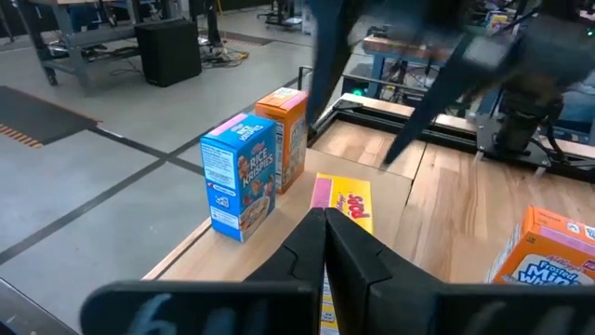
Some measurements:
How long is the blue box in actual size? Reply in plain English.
About 13.5 centimetres.

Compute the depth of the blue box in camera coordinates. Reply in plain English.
Approximately 28.3 centimetres.

